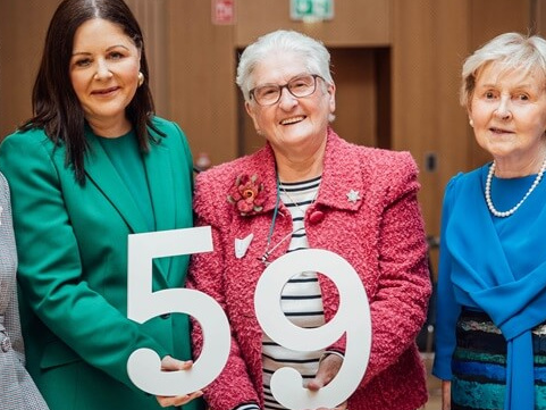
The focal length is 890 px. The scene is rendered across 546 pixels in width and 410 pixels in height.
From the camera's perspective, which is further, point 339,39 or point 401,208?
point 339,39

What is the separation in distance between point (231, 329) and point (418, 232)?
0.49 m

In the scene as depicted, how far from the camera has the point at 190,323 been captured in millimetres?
2110

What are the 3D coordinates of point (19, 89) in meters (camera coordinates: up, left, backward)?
(0.98, 2.15, -7.47)

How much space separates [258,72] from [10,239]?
671 mm

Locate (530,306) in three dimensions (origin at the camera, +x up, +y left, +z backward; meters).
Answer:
(-0.21, -0.54, -1.89)

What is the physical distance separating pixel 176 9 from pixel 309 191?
572cm

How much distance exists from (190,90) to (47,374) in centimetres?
573

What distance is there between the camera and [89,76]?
199 cm

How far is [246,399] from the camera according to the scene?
77.0 inches

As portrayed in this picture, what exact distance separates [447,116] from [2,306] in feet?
20.6

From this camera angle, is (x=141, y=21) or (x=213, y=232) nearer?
(x=213, y=232)

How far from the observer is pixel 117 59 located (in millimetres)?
2014

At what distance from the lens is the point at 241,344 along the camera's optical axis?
2044 mm

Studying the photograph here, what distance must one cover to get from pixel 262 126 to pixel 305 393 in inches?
24.8

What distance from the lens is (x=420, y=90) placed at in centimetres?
768

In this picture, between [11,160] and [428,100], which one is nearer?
[11,160]

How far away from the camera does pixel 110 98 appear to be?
2004 mm

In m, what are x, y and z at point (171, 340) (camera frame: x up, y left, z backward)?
(-0.31, 0.23, -2.03)

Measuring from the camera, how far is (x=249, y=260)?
2.02 metres

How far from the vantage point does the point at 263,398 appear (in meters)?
2.02
